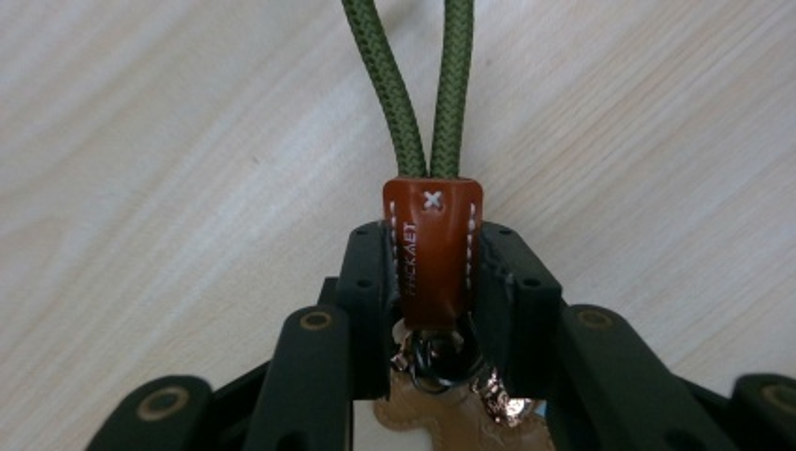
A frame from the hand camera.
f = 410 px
how far away is the brown leather charm at (432, 205) from the camera in this shot
No need to be exact. Answer: 4 inches.
